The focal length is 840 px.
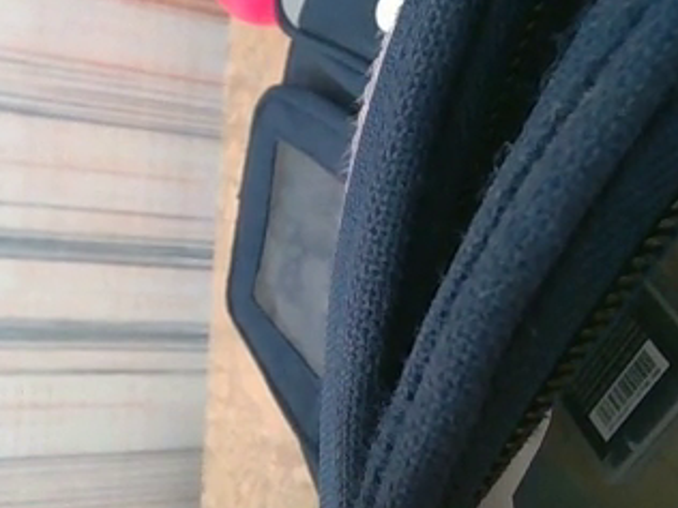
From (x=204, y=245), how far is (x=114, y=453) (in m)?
0.202

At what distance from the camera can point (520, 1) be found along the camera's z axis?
0.218 ft

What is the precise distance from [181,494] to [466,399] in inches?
29.92

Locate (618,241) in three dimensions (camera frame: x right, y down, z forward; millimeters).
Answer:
(19, -1, 57)

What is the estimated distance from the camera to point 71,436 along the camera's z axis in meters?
0.722

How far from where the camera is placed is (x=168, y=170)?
74.5 cm

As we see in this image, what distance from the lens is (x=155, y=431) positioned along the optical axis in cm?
75.6

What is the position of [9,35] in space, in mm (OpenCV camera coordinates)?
(-258, -171, 679)

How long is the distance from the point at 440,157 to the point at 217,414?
0.637m

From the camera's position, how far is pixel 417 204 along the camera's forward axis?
2.70 inches

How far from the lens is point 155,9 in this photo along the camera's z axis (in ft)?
2.398

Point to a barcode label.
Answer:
[627,389]

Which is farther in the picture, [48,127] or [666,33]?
[48,127]

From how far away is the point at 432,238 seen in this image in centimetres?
7.0

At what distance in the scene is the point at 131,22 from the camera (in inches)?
28.42

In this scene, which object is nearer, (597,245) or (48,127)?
(597,245)

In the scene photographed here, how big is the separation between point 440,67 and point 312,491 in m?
0.487
